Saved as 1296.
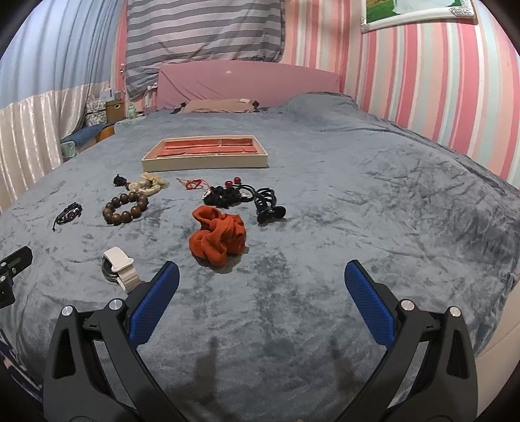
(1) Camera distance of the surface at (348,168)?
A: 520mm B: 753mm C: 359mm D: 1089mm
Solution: A
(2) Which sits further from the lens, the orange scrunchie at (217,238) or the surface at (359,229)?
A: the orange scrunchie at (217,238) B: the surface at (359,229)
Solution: B
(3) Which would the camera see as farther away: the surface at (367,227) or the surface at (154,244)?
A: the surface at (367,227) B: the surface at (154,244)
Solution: A
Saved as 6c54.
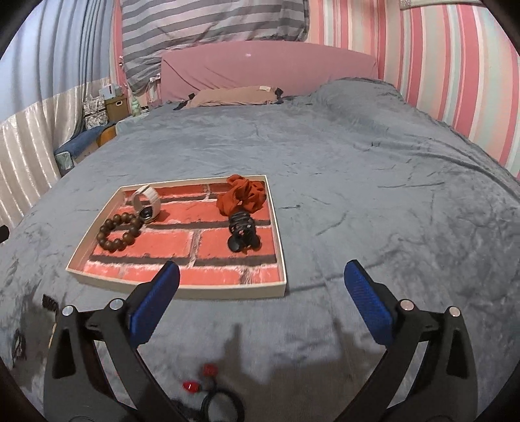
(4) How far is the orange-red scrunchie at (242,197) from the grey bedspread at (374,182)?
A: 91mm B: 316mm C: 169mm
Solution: B
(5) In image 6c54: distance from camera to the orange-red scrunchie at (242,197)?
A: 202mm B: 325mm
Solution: B
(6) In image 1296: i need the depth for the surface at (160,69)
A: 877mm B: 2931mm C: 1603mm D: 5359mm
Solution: C
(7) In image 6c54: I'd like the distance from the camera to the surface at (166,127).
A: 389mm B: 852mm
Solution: B
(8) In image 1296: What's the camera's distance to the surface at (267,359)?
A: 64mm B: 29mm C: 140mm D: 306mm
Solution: C
